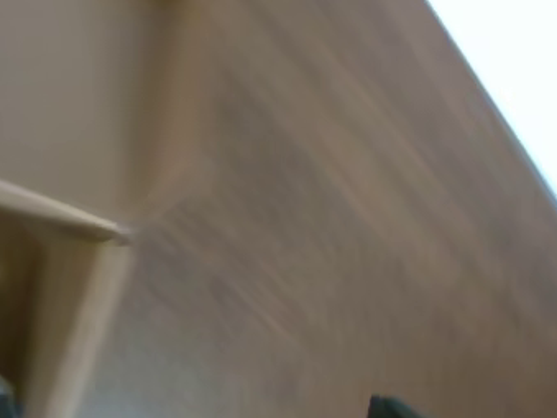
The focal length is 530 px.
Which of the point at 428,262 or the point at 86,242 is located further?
the point at 428,262

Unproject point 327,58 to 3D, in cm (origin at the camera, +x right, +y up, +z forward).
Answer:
(2.9, 9.3, 34.4)

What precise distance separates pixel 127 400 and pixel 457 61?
327 mm

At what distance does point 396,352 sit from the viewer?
383mm

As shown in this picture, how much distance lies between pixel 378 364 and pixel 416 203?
11.5cm

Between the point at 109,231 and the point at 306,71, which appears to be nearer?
the point at 109,231

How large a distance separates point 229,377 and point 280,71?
0.597 ft

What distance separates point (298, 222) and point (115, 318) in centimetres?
12.5

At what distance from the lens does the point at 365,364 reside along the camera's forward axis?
36.7 centimetres

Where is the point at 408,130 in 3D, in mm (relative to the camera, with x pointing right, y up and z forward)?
(87, 53, 386)

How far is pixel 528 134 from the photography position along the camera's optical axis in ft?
1.46

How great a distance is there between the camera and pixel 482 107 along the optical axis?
431 millimetres

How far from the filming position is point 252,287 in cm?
31.3

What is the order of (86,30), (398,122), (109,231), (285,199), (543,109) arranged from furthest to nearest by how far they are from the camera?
(543,109) > (398,122) > (285,199) > (86,30) > (109,231)

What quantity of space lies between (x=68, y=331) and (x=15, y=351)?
0.09 m

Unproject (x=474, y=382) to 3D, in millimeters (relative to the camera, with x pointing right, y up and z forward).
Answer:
(148, -134, 433)

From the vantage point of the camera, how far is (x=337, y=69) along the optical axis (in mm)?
348

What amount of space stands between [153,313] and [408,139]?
215 millimetres

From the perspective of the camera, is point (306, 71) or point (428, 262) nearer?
point (306, 71)

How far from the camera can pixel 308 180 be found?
0.34 metres

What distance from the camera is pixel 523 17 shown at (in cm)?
36.8

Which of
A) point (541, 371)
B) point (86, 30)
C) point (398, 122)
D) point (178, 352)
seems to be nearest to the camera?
point (86, 30)

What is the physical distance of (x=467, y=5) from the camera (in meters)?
0.38
